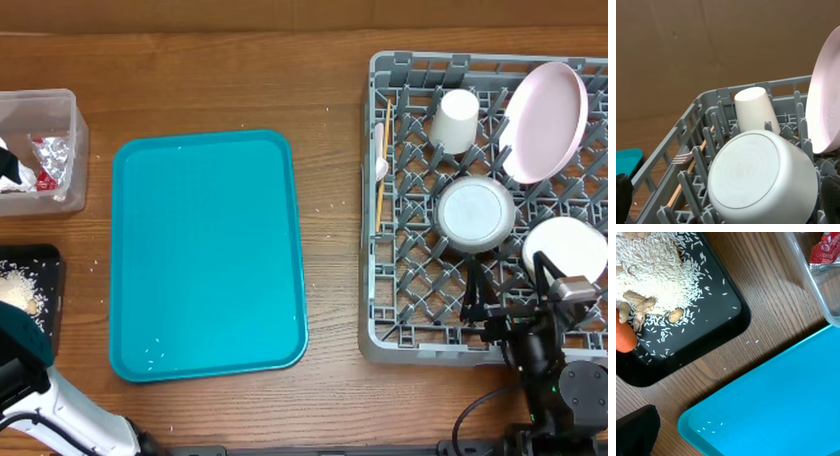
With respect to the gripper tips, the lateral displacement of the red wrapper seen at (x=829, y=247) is three inches right.
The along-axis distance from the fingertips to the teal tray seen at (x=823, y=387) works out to eight inches.
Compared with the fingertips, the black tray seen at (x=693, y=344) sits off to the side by three inches left.
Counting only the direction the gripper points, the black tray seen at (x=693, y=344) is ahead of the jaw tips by seven inches.
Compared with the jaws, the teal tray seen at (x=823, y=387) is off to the right.
